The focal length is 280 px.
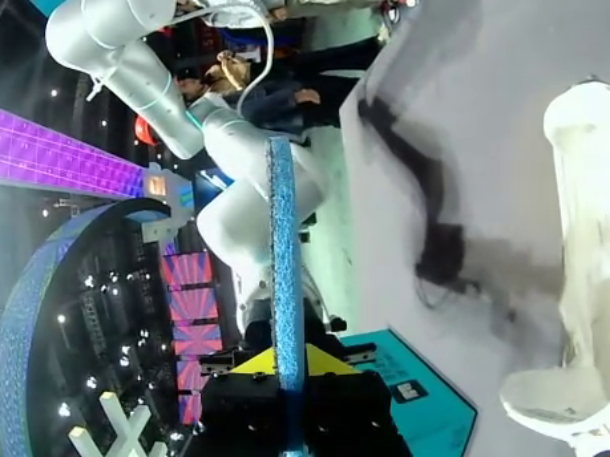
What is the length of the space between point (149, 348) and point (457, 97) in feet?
24.880

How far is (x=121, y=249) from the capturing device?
18.399ft

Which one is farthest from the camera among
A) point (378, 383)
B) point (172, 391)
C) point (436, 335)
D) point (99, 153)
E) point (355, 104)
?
point (172, 391)

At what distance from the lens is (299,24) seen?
376.9 centimetres

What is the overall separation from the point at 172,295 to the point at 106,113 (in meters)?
4.942

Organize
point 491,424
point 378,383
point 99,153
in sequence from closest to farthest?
point 378,383 < point 491,424 < point 99,153

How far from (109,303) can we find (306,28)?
6629mm

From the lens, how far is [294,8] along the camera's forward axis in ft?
4.607

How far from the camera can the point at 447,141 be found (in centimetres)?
35.3

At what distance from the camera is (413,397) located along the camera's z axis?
0.361 metres

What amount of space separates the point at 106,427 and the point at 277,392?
645.8 centimetres

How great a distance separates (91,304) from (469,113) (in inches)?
248.24

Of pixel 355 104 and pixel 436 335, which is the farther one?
pixel 355 104

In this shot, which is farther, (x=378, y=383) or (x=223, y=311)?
(x=223, y=311)

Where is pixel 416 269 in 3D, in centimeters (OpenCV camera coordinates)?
(20.8, 7.4, 49.2)

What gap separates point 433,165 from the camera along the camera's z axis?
1.302 feet

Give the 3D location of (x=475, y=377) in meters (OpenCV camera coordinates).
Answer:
(0.245, 0.212, 0.308)

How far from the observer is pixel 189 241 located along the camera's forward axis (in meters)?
6.613

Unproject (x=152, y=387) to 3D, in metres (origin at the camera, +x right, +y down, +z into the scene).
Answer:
(-3.881, 3.932, 5.491)

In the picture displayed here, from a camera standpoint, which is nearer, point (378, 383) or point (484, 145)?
point (378, 383)

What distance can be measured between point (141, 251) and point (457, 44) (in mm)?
7483

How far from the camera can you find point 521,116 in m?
0.208

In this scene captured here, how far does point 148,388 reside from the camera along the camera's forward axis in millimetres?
5345
